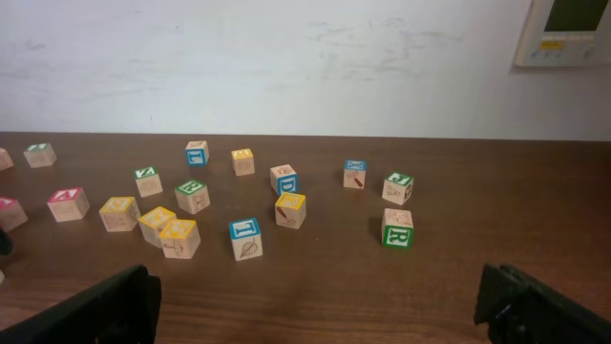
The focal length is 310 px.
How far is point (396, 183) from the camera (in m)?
0.414
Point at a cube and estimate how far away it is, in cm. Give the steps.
Pixel: (244, 230)
Edges: (242, 220), (250, 257)
Apparent size = sqrt((250 - 242)^2 + (257 - 220)^2) = 38 px
True size ≈ 4.1 cm
Distance from the camera = focal length * true size / apparent size = 310 * 4.1 / 38 = 33.4 cm
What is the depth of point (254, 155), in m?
0.557
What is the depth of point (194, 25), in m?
0.543
